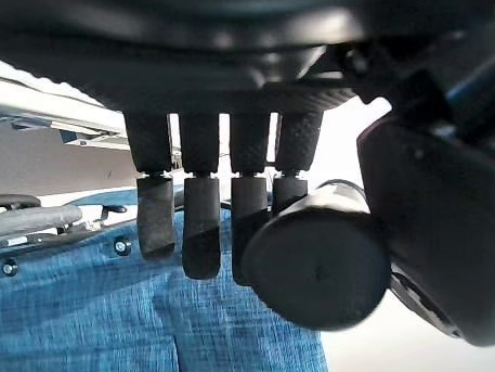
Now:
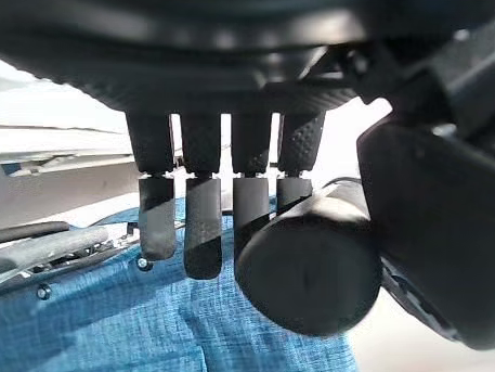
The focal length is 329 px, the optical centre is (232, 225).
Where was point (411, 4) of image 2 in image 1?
on the gripper
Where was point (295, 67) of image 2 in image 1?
on the gripper
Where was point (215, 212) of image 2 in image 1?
moved
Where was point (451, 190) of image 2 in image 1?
on the gripper
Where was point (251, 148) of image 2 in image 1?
on the gripper
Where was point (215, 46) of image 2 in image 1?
on the gripper
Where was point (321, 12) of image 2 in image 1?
on the gripper
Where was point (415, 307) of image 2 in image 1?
on the gripper
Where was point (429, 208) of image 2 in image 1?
on the gripper
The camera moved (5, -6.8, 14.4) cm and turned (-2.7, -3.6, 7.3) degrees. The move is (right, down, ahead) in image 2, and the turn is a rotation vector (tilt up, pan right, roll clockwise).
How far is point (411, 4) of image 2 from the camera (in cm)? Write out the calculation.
Match in image 1: it moves with the camera, so can't triangulate
Depth ≈ 5.6 cm
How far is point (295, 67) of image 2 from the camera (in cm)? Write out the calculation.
Match in image 1: it moves with the camera, so can't triangulate
Depth ≈ 7.1 cm
